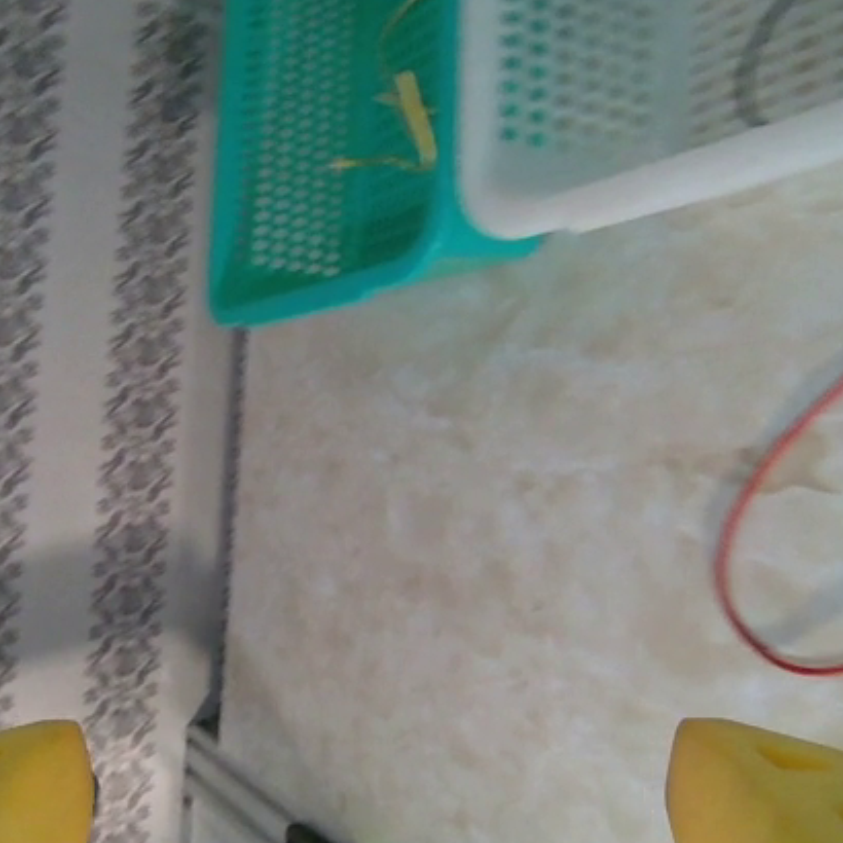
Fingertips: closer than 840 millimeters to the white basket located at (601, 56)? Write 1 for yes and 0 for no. 1
